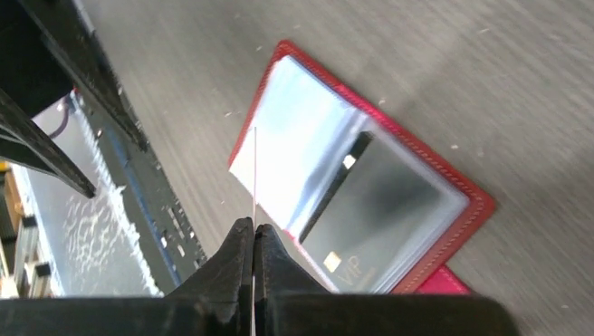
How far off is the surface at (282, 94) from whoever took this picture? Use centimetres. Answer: Around 24.9 cm.
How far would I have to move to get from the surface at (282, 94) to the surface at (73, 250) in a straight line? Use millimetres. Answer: Around 537 mm.
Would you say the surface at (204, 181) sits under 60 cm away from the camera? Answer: Yep.
